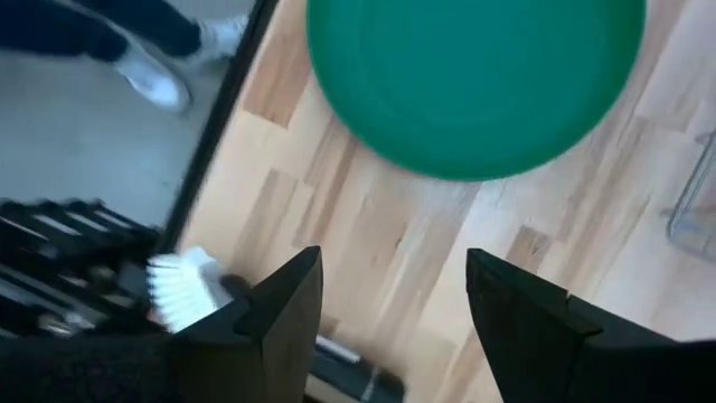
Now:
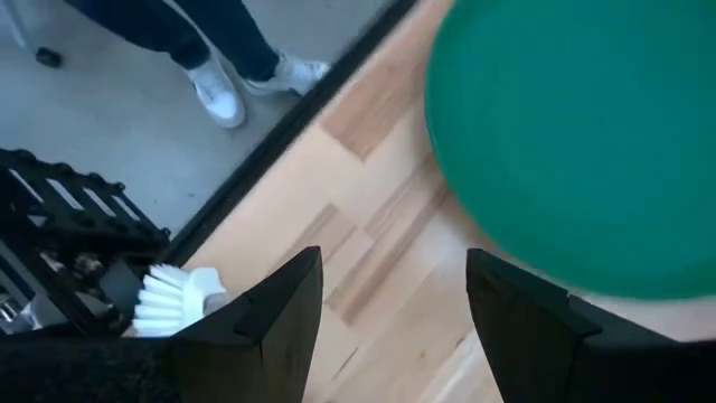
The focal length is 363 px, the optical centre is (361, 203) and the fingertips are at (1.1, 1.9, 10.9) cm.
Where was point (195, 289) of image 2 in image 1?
[189, 265]
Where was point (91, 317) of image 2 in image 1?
[123, 309]
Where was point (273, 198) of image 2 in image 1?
[227, 177]
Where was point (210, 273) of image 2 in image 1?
[198, 251]
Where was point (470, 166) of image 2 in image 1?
[368, 111]
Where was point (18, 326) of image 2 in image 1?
[73, 331]
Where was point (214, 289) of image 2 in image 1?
[204, 260]
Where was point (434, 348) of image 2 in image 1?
[381, 253]
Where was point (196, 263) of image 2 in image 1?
[184, 245]
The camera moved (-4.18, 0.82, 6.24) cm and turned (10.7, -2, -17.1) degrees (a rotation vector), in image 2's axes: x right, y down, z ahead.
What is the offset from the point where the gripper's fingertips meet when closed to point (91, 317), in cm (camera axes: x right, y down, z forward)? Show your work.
Same point in image 1: (123, 309)
Lens distortion: small, but the point shifts too little to triangulate reliably
Estimated depth ≈ 23.6 cm
Right of the camera ≈ -17.9 cm
Down from the camera ≈ 7.5 cm
From the fingertips = (right, down, depth) - fingertips = (-17.9, 7.5, 23.6) - (1.1, 1.9, 10.9) = (-19.0, 5.6, 12.7) cm
Between the fingers? no
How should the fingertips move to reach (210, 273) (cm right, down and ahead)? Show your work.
Same point in image 1: (198, 251)
Lens distortion: small, but the point shifts too little to triangulate reliably
Estimated depth ≈ 23.8 cm
Right of the camera = (x - centre x) * depth / focal length = (210 - 361) * 23.8 / 363 = -9.9 cm
Down from the camera = (y - centre y) * depth / focal length = (273 - 203) * 23.8 / 363 = 4.6 cm
From the fingertips = (right, down, depth) - fingertips = (-9.9, 4.6, 23.8) - (1.1, 1.9, 10.9) = (-11.0, 2.7, 12.9) cm
Between the fingers? no
